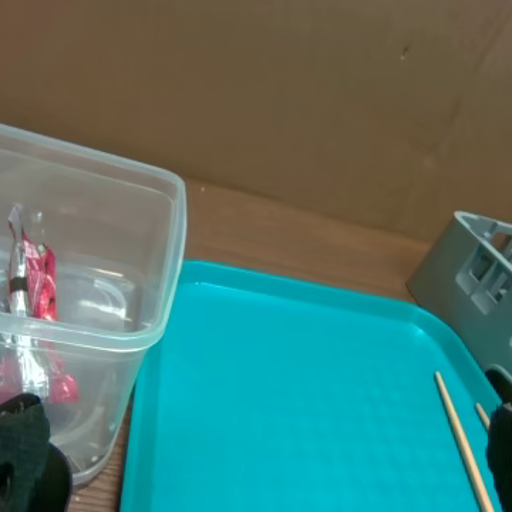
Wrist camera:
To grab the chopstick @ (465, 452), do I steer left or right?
Right, judging by the image.

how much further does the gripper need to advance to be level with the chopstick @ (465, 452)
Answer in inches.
About 6.7 in.

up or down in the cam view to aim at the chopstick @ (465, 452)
Go down to aim at the chopstick @ (465, 452).

